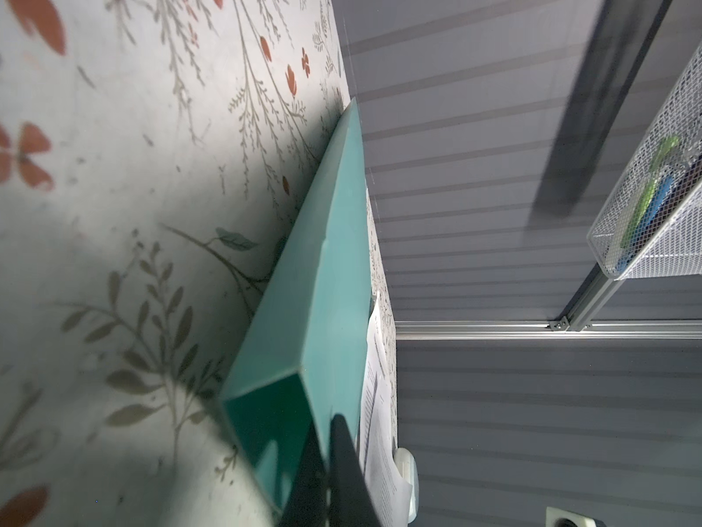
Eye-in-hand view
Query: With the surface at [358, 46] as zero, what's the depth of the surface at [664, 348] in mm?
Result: 409 mm.
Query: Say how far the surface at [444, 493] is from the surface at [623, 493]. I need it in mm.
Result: 345 mm.
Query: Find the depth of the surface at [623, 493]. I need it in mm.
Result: 643 mm.
